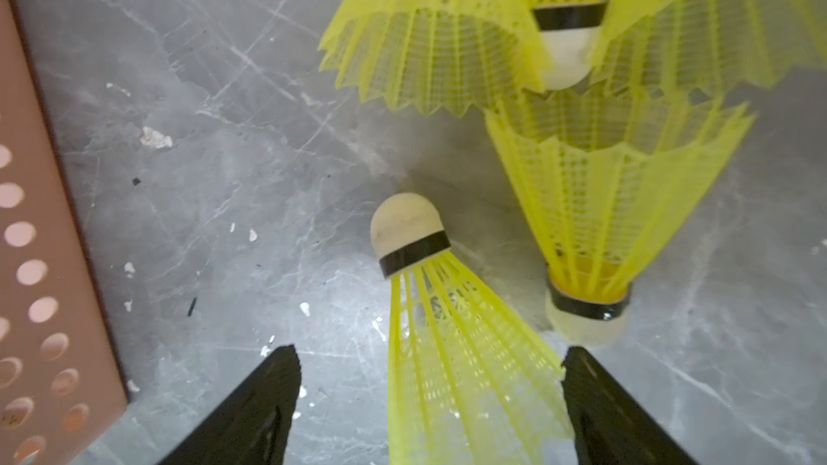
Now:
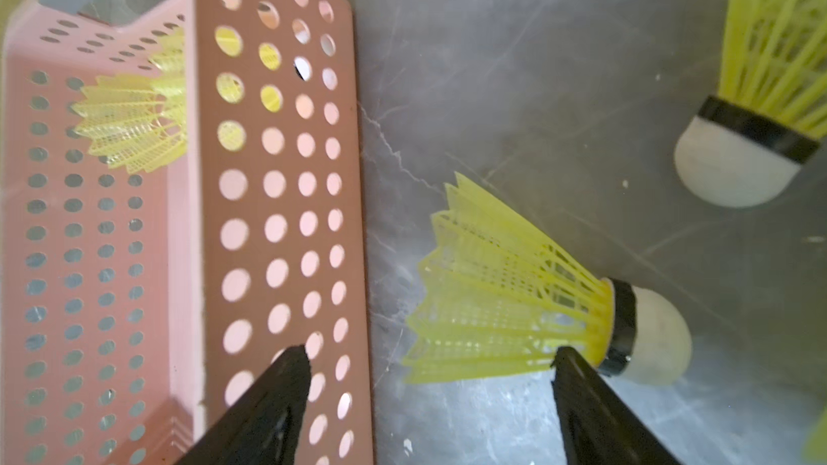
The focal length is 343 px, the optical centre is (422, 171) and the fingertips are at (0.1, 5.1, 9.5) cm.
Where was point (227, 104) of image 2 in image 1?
out of view
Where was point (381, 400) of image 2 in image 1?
[93, 238]
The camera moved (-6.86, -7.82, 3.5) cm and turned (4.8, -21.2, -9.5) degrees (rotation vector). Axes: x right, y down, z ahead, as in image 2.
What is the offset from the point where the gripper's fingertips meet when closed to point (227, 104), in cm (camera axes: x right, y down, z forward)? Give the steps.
Same point in image 1: out of view, so can't triangulate
Estimated depth ~ 10.7 cm
Right of the camera ~ -6.1 cm
Down from the camera ~ -1.9 cm
From the fingertips = (right, down, depth) - fingertips = (-6.1, -1.9, 10.7) - (0.1, 5.1, 9.5) = (-6.2, -7.0, 1.2) cm
Between the fingers? no
